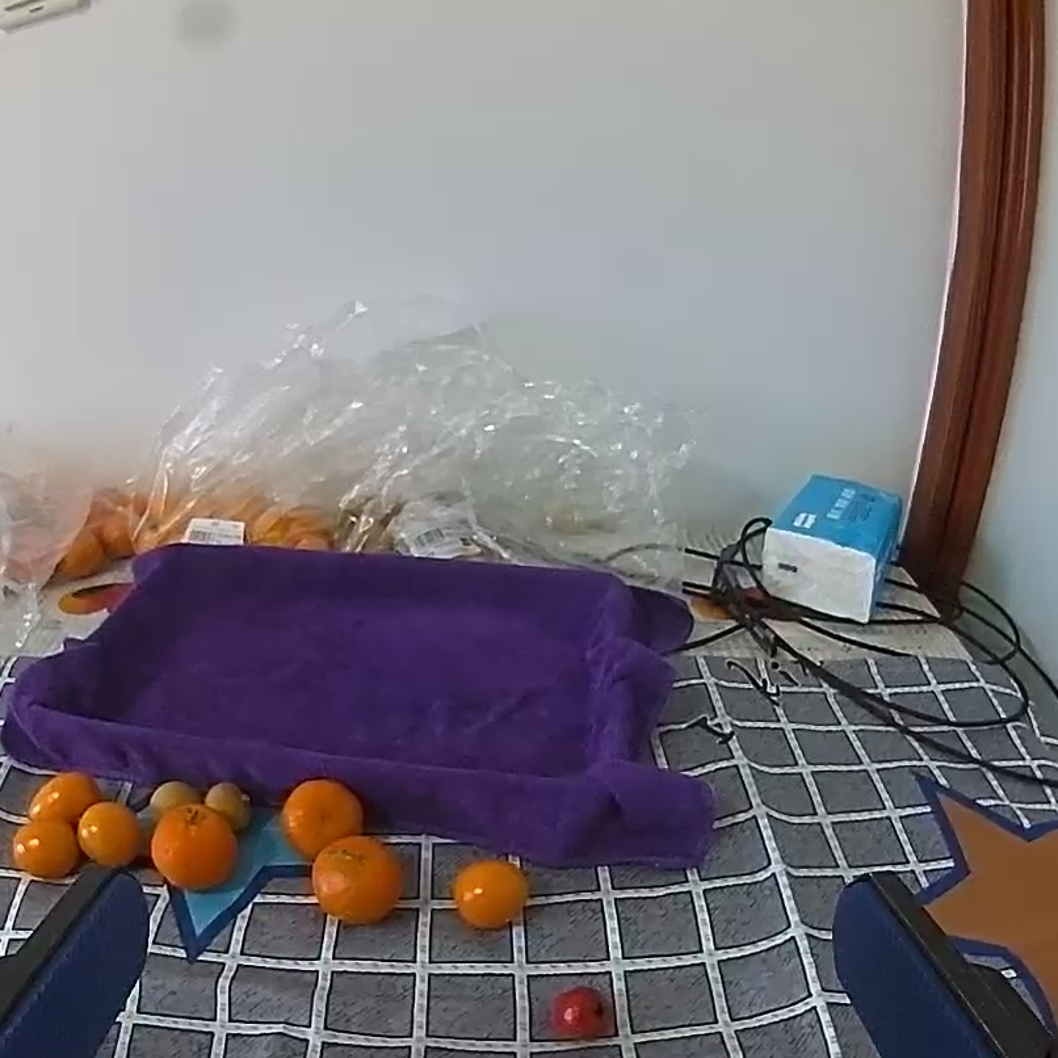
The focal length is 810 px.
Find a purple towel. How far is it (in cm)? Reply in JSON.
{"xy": [486, 704], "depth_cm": 47.5}
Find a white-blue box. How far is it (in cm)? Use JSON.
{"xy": [828, 545], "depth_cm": 54.7}
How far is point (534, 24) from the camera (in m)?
0.49
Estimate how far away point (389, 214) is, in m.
0.57
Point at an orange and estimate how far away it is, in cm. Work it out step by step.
Position in the image: (355, 876)
Edge pixels: (311, 879), (401, 879)
Size in the image = 401 - 311 = 90 px
Actual size ≈ 4.0 cm
Depth = focal length * actual size / size in the image = 810 * 4.0 / 90 = 36.0 cm
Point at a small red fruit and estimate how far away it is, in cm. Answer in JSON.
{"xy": [580, 1012], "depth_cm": 29.8}
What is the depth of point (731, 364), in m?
0.64
